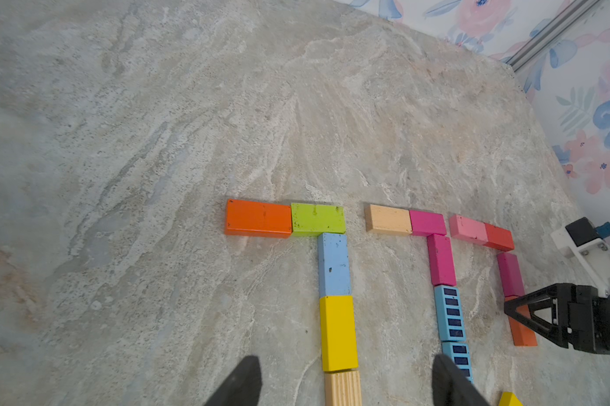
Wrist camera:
Find: distance between gripper tips and the yellow block near (334, 305). Tell me briefly.
19.4 cm in a straight line.

how far from the pink block near (443, 272) are the gripper tips right now
Answer in a sentence.
I'd put it at 29.9 cm.

Is the orange block near (256, 219) less than 10 cm from where the fingers end?
No

